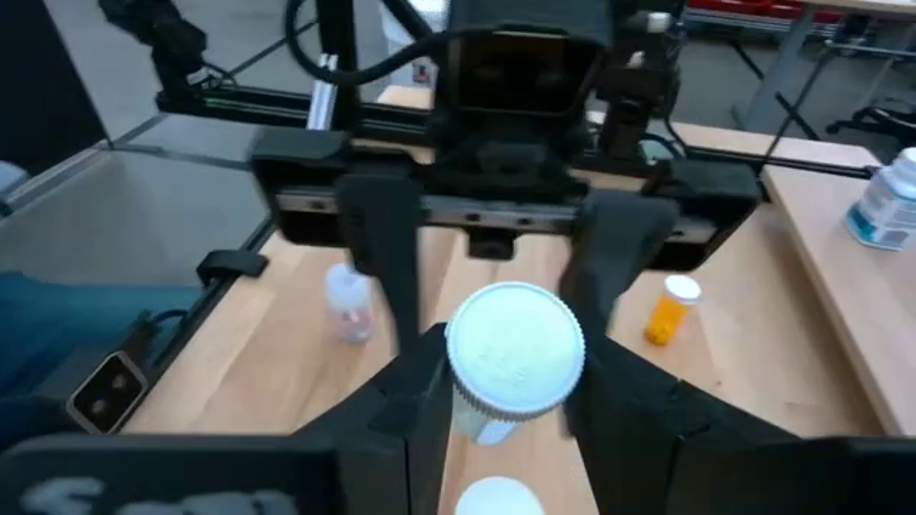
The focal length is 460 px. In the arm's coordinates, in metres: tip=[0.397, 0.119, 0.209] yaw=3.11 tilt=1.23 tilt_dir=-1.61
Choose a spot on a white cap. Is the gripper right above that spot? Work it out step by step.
White cap: pixel (517, 351)
Going straight down, the gripper lands at: (504, 338)
Error right in the picture ~ 0.000 m
Error up in the picture ~ -0.013 m
Picture right, in the arm's axes = (cos(yaw), sin(yaw)) = (cos(3.11), sin(3.11)) = (-1.000, 0.032)
Picture up, in the arm's axes = (-sin(yaw), cos(yaw)) = (-0.032, -1.000)
Move = error right * picture right + error up * picture up = 0.000 * (-1.000, 0.032) + (-0.013) * (-0.032, -1.000) = (0.000, 0.013) m
New position = tip + move = (0.397, 0.119) + (0.000, 0.013) = (0.397, 0.132) m
Length of the move = sqrt(0.000**2 + 0.013**2) = 0.013 m
Lined up (within 0.02 m)? 0.013 < 0.02, so yes
